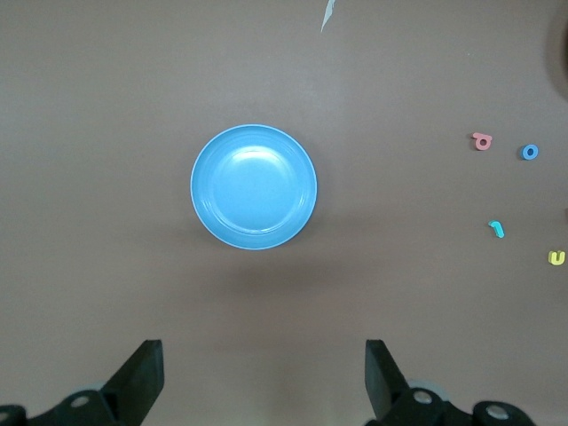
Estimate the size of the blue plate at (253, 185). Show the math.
Physical size: about 19.9 cm
Edges: (209, 142), (298, 232)
Size in pixels = sqrt((298 - 209)^2 + (232 - 142)^2) = 127 px
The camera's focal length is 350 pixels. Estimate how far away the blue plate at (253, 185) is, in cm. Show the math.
Depth = focal length * physical size / size in pixels = 350 * 19.9 / 127 = 54.8 cm
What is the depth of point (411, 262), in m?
0.593
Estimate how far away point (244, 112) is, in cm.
54.2
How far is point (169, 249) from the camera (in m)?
0.580
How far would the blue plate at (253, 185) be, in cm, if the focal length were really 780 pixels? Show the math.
Depth = focal length * physical size / size in pixels = 780 * 19.9 / 127 = 122.2 cm
